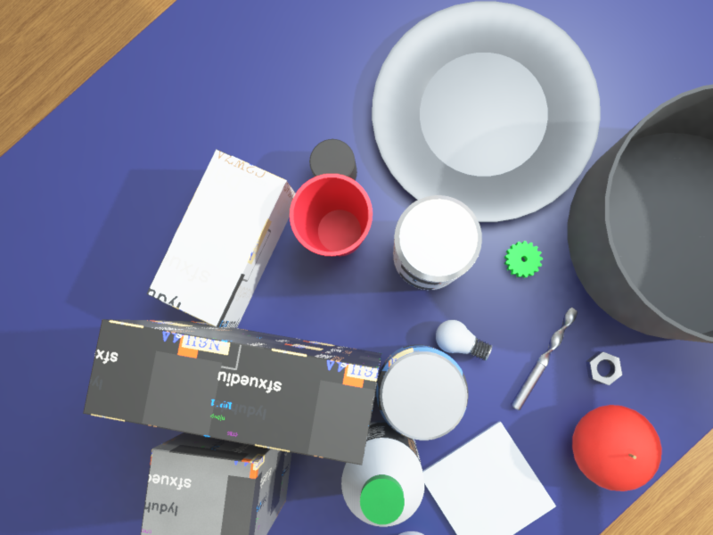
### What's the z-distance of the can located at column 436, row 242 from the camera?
~489 mm

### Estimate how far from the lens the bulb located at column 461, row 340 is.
~575 mm

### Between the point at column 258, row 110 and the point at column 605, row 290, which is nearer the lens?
the point at column 605, row 290

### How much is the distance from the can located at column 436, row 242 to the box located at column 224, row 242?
~179 mm

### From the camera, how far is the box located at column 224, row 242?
~545 mm

